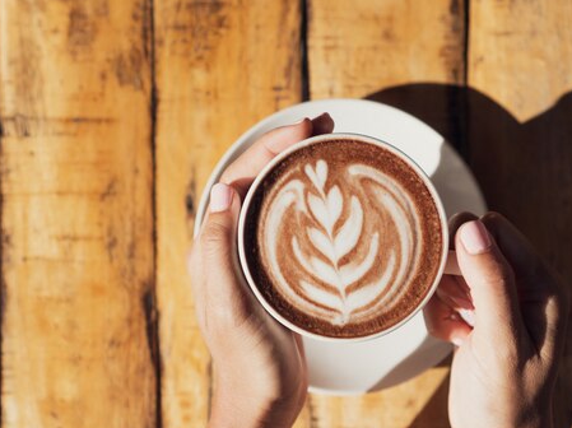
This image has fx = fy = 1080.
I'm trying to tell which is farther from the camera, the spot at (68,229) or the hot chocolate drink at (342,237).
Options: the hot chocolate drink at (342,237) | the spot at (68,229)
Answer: the spot at (68,229)
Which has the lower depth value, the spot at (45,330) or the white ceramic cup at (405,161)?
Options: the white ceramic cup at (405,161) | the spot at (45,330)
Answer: the white ceramic cup at (405,161)
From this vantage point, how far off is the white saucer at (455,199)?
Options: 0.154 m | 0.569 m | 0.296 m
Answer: 0.569 m
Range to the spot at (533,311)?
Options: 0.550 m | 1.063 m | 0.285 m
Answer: 0.550 m
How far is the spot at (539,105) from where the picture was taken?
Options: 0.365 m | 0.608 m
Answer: 0.608 m
